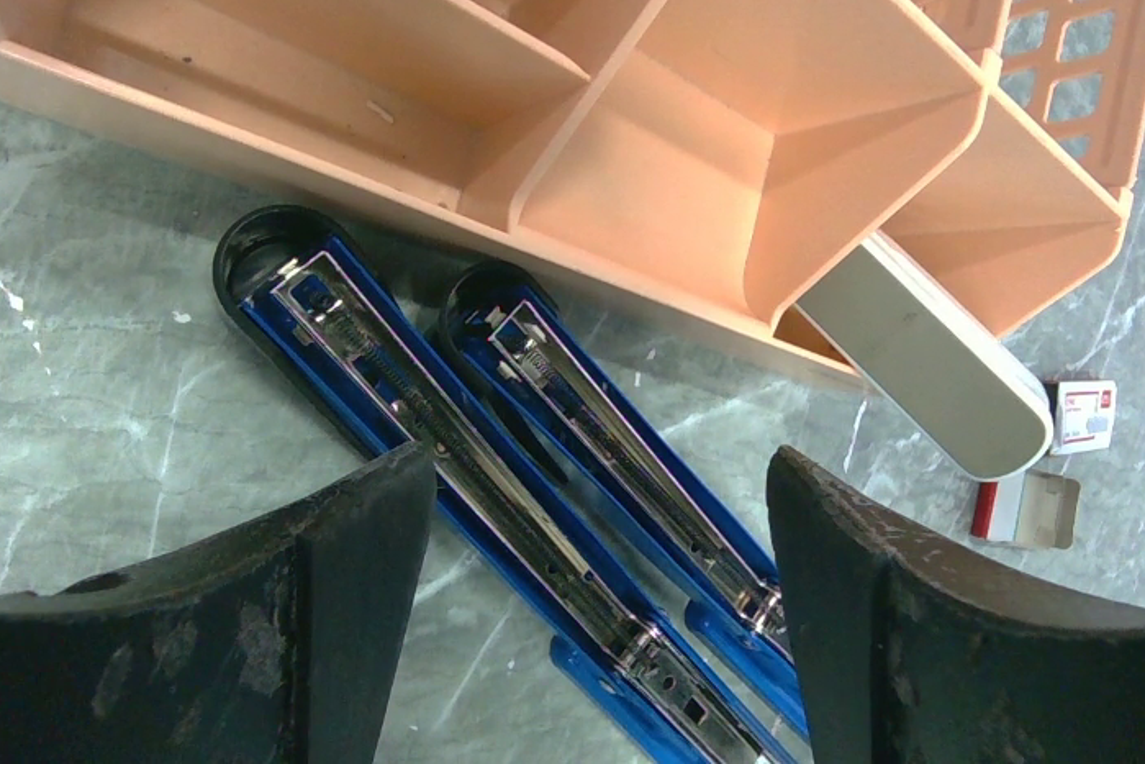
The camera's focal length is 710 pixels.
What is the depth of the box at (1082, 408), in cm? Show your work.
Actual size ≈ 3.9 cm
Edges: (1082, 381), (1082, 451)
Size in the image = 451 - 381 = 70 px
Distance from the camera = focal length × actual size / size in the image = 710 × 3.9 / 70 = 39.6 cm
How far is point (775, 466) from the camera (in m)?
0.140
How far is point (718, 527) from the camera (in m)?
0.210
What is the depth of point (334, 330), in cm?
15.0
